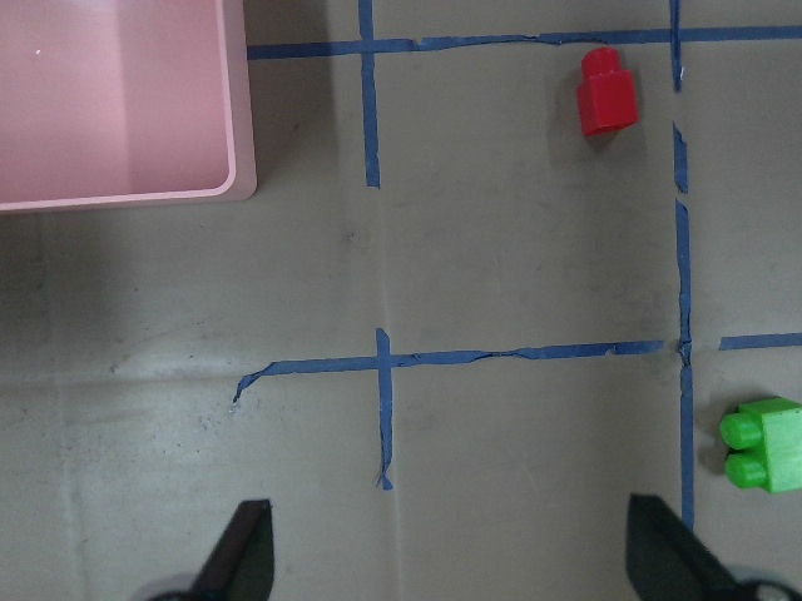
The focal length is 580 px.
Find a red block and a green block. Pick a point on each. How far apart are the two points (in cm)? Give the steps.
Red block: at (605, 93), depth ≈ 41.3 cm
Green block: at (761, 445), depth ≈ 43.7 cm
Offset across the image ≈ 28.7 cm
Depth offset = 43.7 - 41.3 = 2.4 cm
Straight-line distance = sqrt(offset across the image^2 + depth offset^2) = sqrt(28.7^2 + 2.4^2) = 28.8 cm
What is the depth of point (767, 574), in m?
0.476
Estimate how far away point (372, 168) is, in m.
0.441
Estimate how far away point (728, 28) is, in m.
0.443
